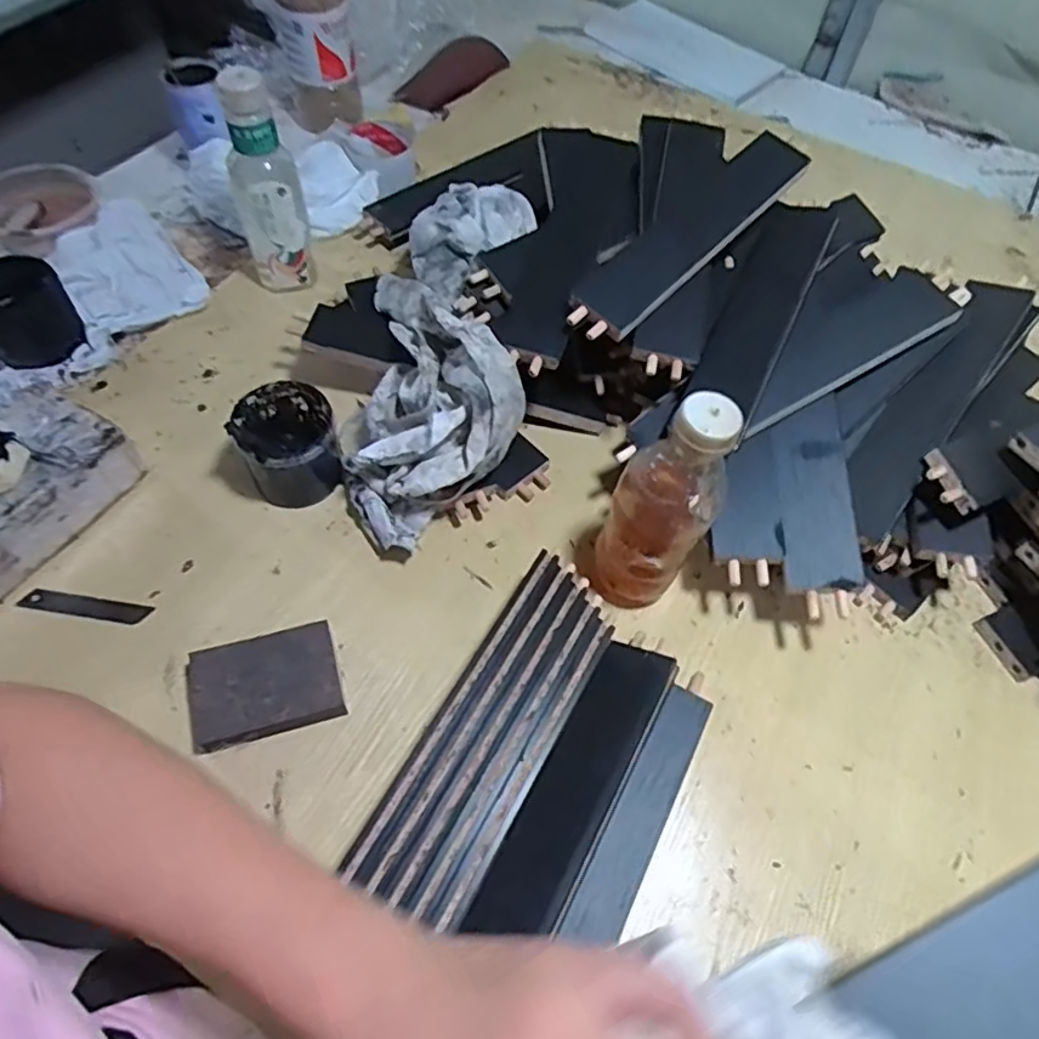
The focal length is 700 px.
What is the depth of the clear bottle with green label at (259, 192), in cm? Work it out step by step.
Endpoints: (236, 64), (293, 291)
Physical size: about 22.3 cm
Apparent size = sqrt((293 - 236)^2 + (291 - 64)^2) = 234 px
Depth = focal length * physical size / apparent size = 700 * 22.3 / 234 = 66.7 cm
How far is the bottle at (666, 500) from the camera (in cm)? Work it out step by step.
Endpoints: (720, 393), (613, 605)
Physical size: about 17.2 cm
Apparent size = sqrt((720 - 613)^2 + (605 - 393)^2) = 237 px
Depth = focal length * physical size / apparent size = 700 * 17.2 / 237 = 50.8 cm
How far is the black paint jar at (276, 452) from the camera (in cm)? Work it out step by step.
Endpoints: (283, 380), (283, 508)
Physical size: about 10.8 cm
Apparent size = 508 - 380 = 128 px
Depth = focal length * physical size / apparent size = 700 * 10.8 / 128 = 59.1 cm
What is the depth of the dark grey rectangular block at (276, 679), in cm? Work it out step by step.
Endpoints: (187, 706), (339, 670)
Physical size: about 11.2 cm
Apparent size = sqrt((339 - 187)^2 + (706 - 670)^2) = 156 px
Depth = focal length * physical size / apparent size = 700 * 11.2 / 156 = 50.3 cm
